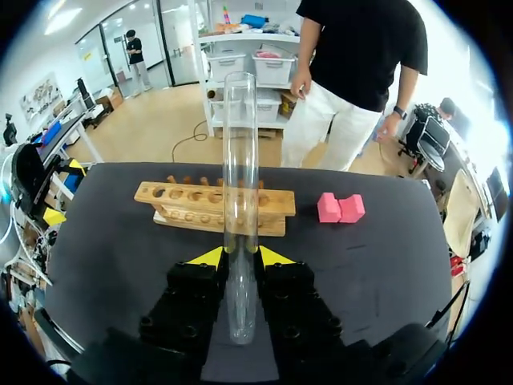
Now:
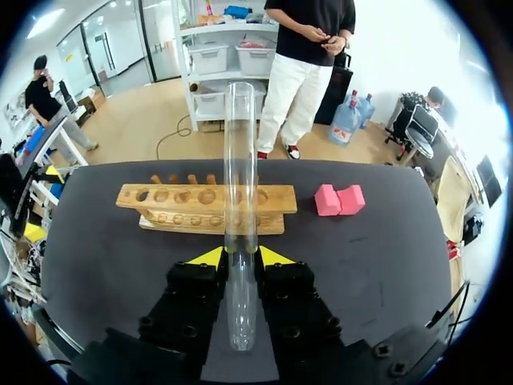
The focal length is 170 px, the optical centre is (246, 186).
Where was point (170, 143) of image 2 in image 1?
[186, 147]
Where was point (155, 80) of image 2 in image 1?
[174, 84]
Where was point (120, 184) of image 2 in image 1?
[138, 181]
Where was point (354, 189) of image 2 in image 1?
[355, 198]
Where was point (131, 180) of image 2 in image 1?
[149, 179]
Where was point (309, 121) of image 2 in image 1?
[323, 132]
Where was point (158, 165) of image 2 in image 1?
[174, 167]
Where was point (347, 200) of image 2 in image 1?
[348, 209]
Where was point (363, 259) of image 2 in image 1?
[360, 266]
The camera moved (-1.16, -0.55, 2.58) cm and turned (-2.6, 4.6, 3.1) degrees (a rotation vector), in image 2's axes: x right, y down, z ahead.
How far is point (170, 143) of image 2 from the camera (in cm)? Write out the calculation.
Match in image 1: (186, 147)
Lens distortion: too large to triangulate
Depth by eye ≈ 150.1 cm
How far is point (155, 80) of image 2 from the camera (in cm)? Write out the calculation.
Match in image 1: (174, 84)
Lens distortion: too large to triangulate
Depth by eye ≈ 251.9 cm
